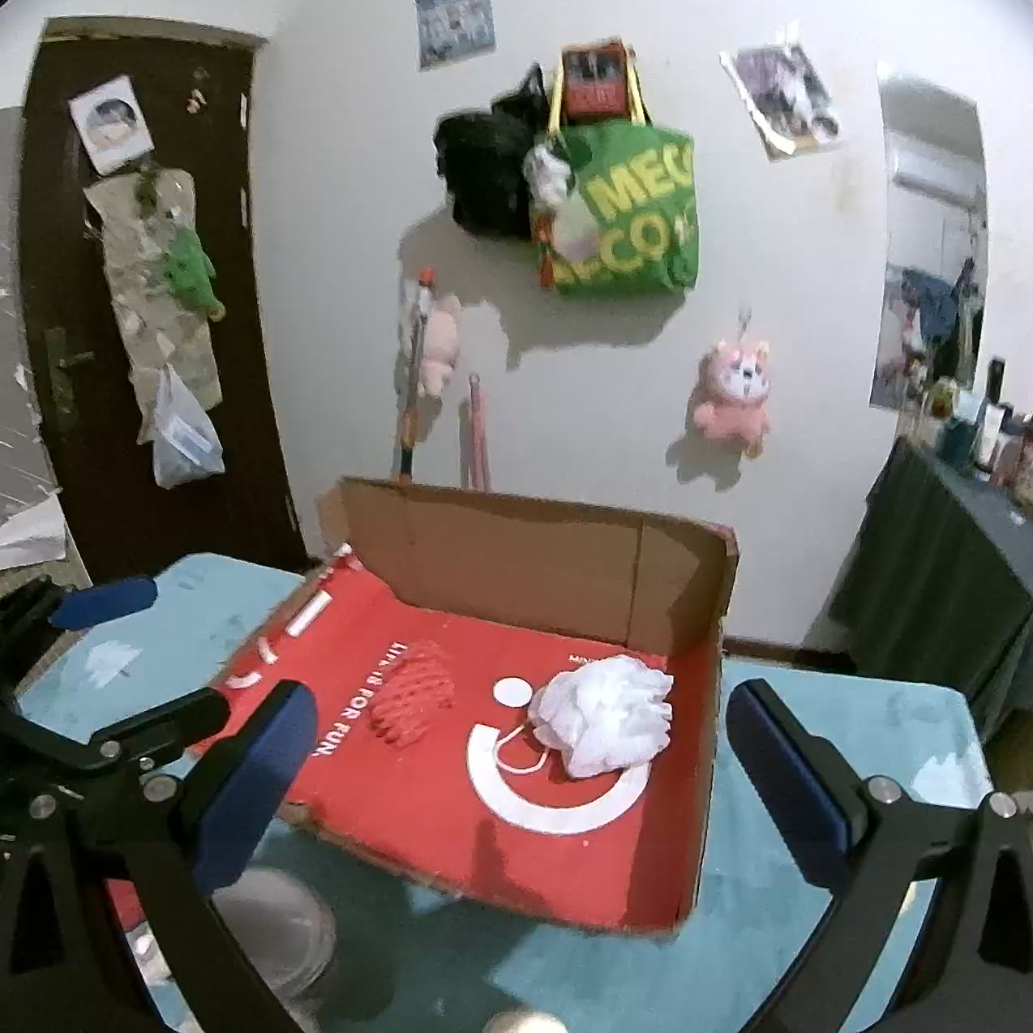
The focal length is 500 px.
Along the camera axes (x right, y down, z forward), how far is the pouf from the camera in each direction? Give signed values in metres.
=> (0.056, 0.113, 0.311)
